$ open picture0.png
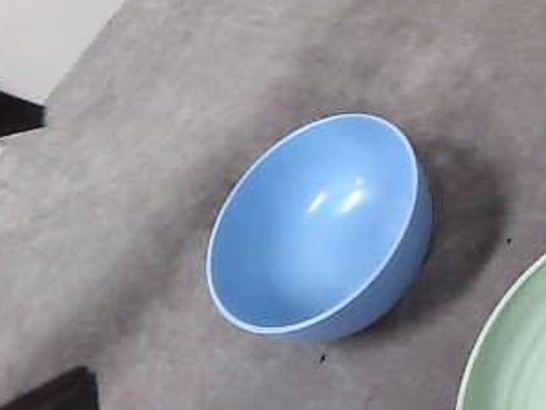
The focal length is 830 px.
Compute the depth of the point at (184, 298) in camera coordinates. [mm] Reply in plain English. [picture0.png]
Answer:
562 mm or so.
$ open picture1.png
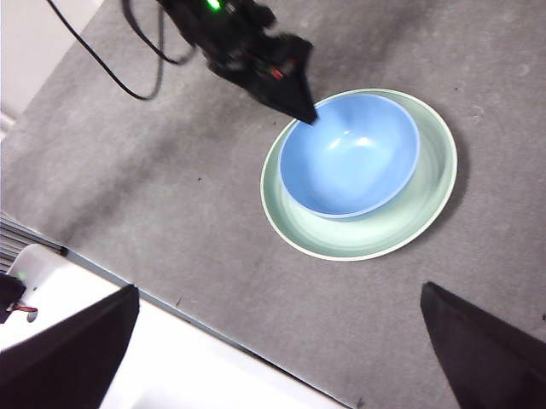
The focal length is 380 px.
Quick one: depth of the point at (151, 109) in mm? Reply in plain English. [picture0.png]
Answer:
About 716 mm.
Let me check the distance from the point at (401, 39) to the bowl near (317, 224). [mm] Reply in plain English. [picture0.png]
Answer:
155 mm
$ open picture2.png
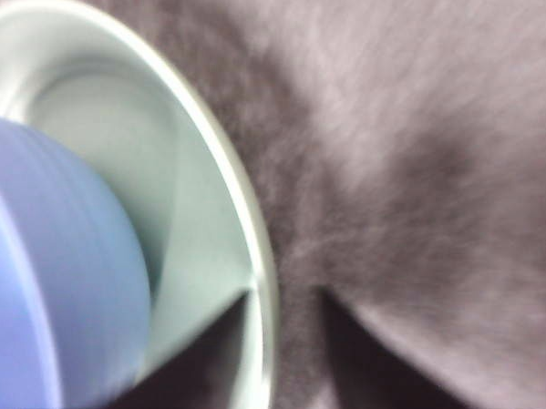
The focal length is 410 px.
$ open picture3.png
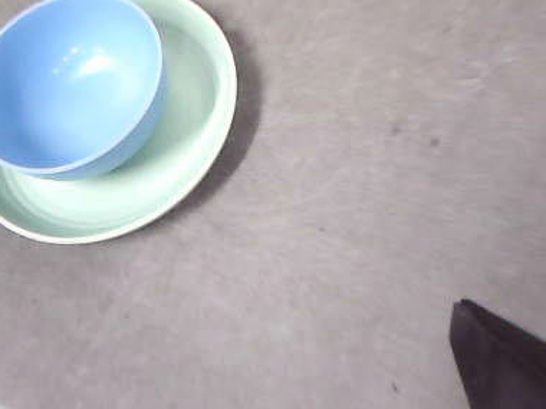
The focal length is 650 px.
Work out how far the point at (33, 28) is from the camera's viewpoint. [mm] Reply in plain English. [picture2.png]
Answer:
The point at (33, 28) sits about 136 mm away.
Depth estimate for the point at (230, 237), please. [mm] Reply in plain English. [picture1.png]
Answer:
It's 445 mm away.
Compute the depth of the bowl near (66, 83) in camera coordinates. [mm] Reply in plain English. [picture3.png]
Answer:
Close to 457 mm.
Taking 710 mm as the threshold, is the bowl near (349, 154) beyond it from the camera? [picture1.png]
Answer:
No.
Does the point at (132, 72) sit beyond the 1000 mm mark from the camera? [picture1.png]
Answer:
No.
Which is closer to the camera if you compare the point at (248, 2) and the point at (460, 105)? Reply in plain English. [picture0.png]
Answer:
That would be the point at (460, 105).
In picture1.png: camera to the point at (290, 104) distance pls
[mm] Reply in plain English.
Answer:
The camera is 355 mm from the point at (290, 104).
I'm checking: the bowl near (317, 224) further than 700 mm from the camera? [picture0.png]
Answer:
No.
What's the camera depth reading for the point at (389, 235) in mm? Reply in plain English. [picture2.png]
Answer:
Maybe 114 mm.
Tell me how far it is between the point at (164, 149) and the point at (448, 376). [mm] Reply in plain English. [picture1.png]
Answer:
About 508 mm, straight-line.
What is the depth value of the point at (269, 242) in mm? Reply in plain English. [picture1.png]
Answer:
About 424 mm.
